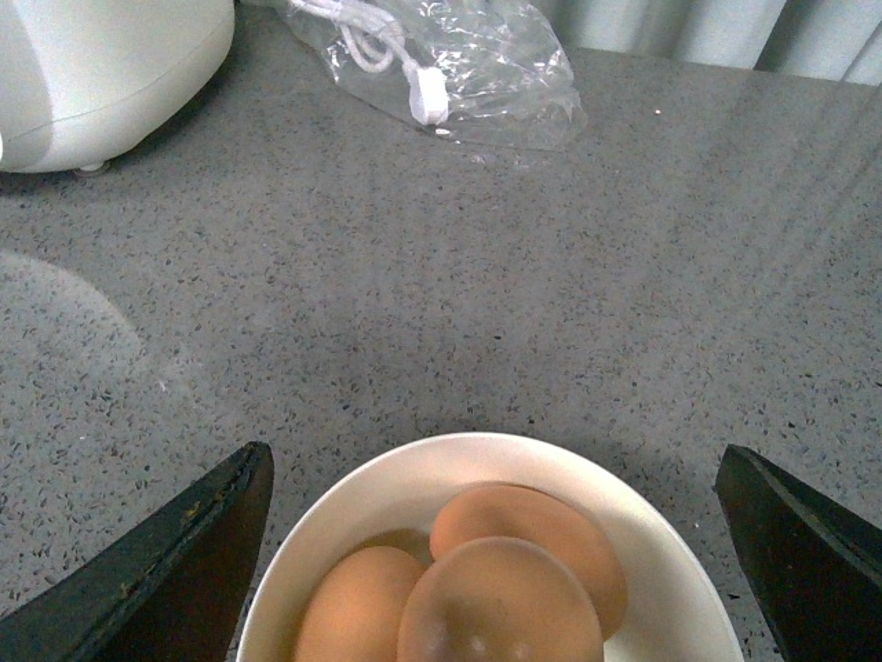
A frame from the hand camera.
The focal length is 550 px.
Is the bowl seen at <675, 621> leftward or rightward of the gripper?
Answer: Right
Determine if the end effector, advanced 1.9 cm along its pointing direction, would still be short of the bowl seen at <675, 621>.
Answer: No
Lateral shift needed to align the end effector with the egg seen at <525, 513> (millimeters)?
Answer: Right by 15 mm
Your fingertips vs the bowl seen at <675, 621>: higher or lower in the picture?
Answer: Higher
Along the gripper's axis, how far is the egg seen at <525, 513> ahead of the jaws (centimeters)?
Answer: Approx. 2.9 cm
